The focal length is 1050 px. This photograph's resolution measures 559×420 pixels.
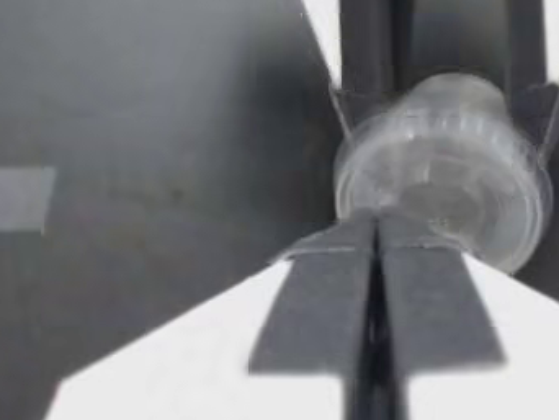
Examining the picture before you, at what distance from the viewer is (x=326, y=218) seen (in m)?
0.266

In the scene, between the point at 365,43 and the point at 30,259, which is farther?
the point at 30,259

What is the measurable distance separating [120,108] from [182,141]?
2.1 centimetres

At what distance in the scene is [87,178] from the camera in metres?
0.280

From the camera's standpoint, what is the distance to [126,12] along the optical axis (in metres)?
0.307

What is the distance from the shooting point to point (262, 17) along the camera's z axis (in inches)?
11.88

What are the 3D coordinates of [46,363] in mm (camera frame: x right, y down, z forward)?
(-55, 36, 255)

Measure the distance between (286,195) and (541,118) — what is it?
9.5cm

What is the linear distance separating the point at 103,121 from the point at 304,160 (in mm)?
56

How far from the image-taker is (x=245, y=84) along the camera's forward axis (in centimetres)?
29.1

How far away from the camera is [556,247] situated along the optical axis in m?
0.257

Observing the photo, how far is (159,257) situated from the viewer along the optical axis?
0.266 metres

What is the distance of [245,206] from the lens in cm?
27.1

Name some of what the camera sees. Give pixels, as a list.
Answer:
- lid [445, 172]

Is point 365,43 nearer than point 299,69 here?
Yes

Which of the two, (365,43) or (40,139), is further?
(40,139)

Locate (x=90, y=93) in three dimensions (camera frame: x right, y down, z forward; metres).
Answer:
(-0.052, -0.032, 0.294)

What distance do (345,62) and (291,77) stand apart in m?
0.084
